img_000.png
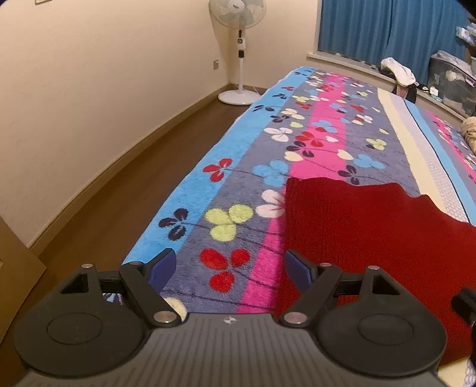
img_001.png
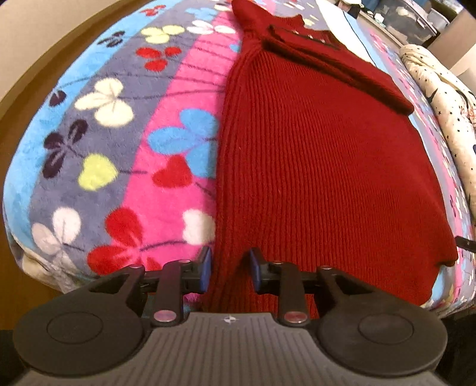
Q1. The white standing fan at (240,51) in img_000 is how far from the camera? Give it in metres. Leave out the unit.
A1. 1.62

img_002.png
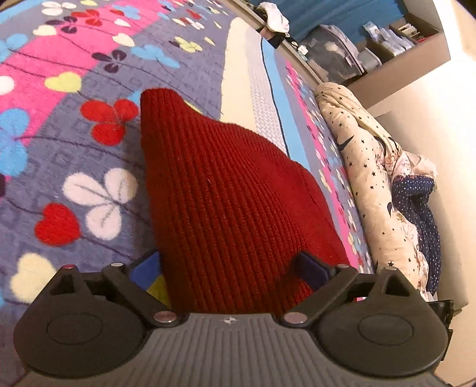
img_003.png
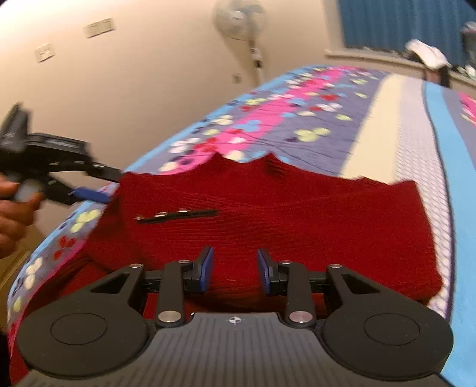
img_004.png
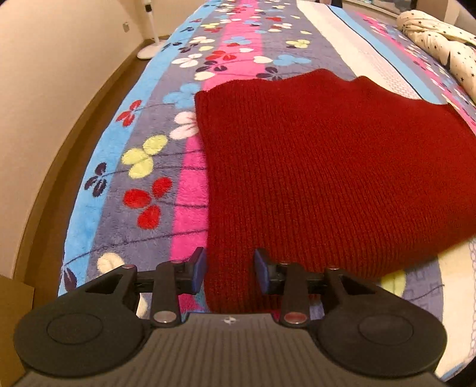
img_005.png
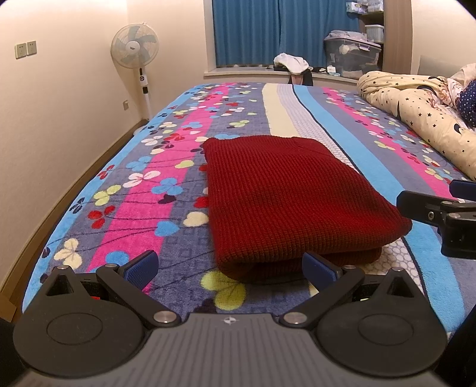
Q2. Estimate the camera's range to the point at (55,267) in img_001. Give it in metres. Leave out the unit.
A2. 0.14

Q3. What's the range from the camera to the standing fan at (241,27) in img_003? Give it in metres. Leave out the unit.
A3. 1.39

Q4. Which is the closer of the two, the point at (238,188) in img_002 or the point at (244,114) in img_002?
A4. point at (238,188) in img_002

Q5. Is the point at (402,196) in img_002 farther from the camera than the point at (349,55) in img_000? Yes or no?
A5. No

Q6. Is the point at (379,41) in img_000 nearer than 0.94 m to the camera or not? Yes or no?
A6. No

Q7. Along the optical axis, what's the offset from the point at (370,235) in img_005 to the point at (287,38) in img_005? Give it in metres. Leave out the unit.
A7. 1.87

